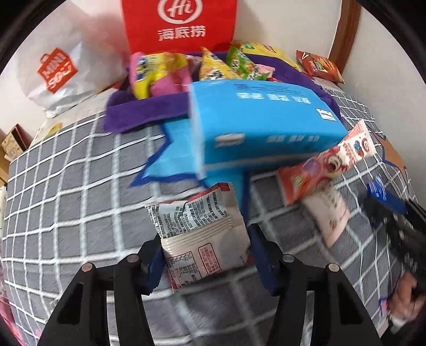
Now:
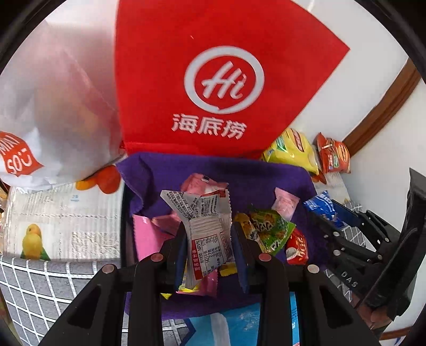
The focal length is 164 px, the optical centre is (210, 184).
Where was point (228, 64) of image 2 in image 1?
out of view
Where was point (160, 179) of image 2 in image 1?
hidden
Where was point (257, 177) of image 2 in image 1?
hidden
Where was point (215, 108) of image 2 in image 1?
[180, 21]
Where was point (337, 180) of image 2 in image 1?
[330, 83]
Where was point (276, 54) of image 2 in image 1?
out of view
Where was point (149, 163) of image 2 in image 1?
hidden
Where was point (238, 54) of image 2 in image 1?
out of view
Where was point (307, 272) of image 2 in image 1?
on the gripper
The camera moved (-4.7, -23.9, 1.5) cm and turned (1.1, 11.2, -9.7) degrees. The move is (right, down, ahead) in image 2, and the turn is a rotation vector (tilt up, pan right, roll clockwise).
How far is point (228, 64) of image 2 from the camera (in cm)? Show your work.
In image 1: out of view, so can't triangulate
Estimated depth ≈ 12.4 cm
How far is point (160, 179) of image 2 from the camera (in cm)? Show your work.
In image 1: hidden, so can't triangulate
Estimated depth ≈ 23.4 cm
